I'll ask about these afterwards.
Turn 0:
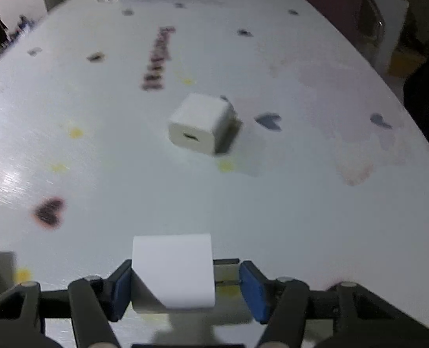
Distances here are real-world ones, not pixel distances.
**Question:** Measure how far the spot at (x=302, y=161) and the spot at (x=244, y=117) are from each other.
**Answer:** approx. 3.1 inches

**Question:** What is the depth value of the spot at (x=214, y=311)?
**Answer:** approx. 6.7 inches

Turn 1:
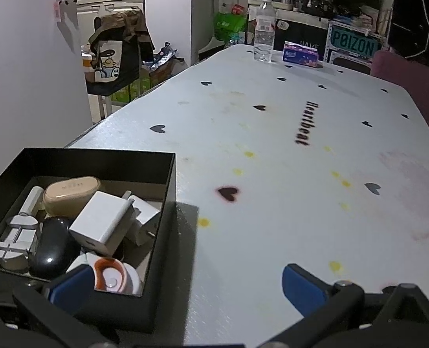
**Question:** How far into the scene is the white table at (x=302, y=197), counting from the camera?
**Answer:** approx. 14.5 inches

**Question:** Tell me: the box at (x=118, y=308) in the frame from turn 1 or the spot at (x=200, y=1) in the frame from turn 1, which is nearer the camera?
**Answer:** the box at (x=118, y=308) in the frame from turn 1

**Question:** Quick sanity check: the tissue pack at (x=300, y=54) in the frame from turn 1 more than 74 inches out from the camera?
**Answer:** nope

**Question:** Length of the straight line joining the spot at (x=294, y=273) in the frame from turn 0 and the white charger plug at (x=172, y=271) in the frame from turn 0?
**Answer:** approx. 4.1 inches

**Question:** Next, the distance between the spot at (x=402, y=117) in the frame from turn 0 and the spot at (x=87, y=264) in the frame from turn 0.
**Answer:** approx. 15.5 inches

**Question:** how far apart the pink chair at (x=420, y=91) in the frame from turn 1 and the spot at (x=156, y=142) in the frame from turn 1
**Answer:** approx. 67.5 inches

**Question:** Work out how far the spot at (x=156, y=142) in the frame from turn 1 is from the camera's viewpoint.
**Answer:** approx. 17.7 inches

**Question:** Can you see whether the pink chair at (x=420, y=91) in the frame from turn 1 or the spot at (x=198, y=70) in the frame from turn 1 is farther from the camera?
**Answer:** the pink chair at (x=420, y=91) in the frame from turn 1

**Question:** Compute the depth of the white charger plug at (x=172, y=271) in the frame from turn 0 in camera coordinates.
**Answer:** approx. 4.7 inches

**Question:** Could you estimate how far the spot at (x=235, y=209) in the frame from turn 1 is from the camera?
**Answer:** approx. 13.5 inches

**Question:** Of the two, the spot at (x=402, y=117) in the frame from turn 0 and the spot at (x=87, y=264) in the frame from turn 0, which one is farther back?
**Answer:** the spot at (x=402, y=117) in the frame from turn 0

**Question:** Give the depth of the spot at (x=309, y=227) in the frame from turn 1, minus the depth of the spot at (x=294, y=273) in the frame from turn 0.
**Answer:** 5.4 inches

